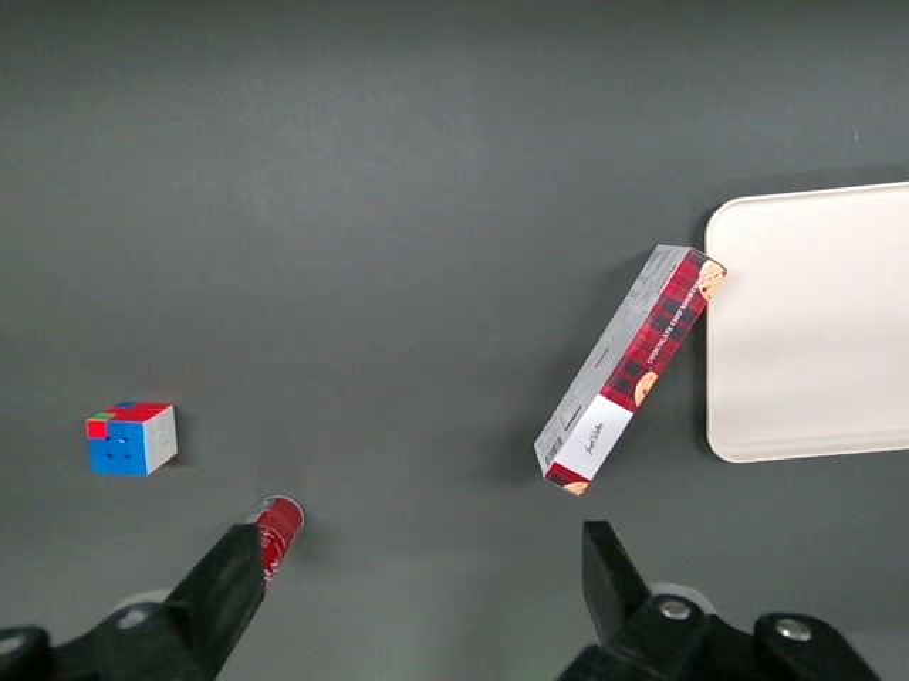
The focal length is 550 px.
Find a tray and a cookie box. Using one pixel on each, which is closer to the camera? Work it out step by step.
Tray: at (811, 327), depth ≈ 54.2 cm
Cookie box: at (634, 368), depth ≈ 47.0 cm
Comparison: 47.0 < 54.2
Closer to the camera: cookie box
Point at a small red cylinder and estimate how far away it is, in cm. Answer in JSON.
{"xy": [277, 528], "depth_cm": 54.5}
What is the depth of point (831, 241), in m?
0.525
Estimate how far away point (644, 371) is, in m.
0.471
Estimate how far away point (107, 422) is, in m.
0.528
